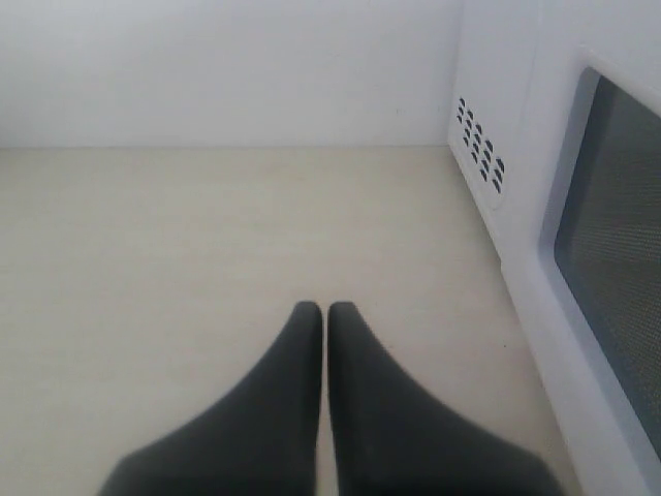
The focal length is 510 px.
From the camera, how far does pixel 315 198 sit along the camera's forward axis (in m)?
0.561

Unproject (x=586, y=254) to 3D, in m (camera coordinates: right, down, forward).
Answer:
(0.149, 0.017, 0.297)

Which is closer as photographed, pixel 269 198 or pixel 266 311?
pixel 266 311

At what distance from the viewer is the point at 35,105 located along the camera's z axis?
0.633 m

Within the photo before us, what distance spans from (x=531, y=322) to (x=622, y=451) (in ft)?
0.463

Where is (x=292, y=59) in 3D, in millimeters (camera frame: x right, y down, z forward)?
(-42, -194, 598)

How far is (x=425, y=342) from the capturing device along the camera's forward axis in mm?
377

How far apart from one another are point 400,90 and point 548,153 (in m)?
0.307

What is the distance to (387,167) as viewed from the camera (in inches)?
24.47

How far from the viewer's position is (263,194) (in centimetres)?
57.0

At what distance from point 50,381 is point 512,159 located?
376 mm

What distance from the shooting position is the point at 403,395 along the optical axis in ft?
0.241

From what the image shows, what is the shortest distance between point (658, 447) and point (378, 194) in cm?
37.9

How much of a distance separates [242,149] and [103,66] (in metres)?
0.187

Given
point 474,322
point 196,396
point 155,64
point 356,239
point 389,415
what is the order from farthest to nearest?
point 155,64 > point 356,239 > point 474,322 > point 196,396 > point 389,415

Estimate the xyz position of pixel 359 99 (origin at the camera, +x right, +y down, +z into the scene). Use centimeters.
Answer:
(3.9, -15.4, 62.7)

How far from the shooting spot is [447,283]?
17.11 inches

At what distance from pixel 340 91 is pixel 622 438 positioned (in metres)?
0.480

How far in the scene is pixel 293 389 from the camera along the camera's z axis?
76 mm

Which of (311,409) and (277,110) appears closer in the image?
(311,409)

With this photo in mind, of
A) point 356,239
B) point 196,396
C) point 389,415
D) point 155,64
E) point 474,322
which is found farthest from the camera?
point 155,64

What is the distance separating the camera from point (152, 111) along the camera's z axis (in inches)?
25.05

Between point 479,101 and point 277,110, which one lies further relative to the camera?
point 277,110
